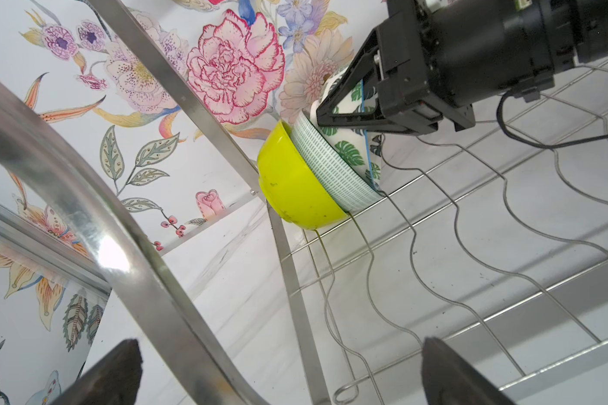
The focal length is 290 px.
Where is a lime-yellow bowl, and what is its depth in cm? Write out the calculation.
Pixel: (295, 194)
Endpoints: (263, 144), (320, 227)
Apparent size = sqrt((320 - 263)^2 + (227 - 144)^2) = 101 px
True size ≈ 8.8 cm
Distance from the camera = focal length * true size / apparent size = 290 * 8.8 / 101 = 25.3 cm
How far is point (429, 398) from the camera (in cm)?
9.0
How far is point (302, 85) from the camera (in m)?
0.440
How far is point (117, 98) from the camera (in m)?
0.418
